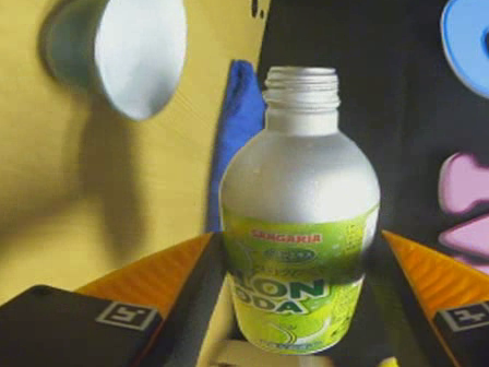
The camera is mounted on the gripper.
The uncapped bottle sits 11.3 centimeters from the camera.
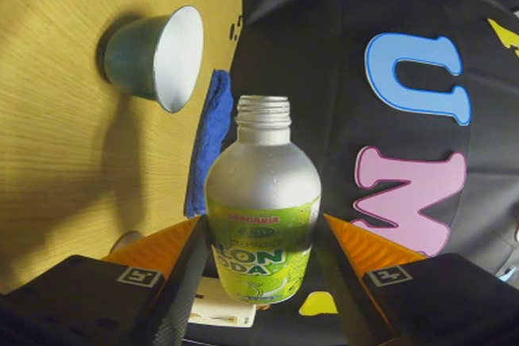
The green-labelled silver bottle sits 11.3 centimeters from the camera.
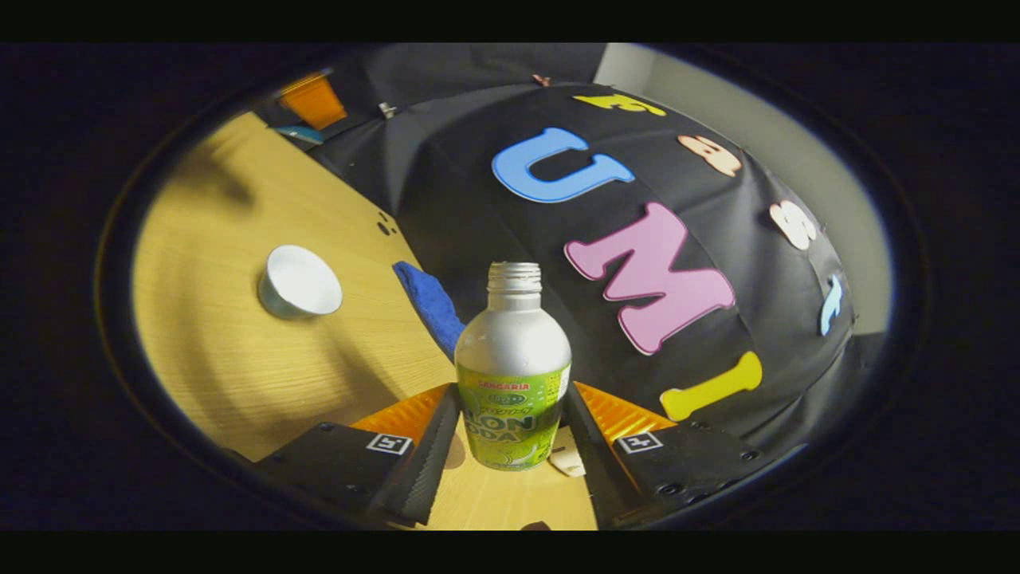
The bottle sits 11.3 centimeters from the camera.
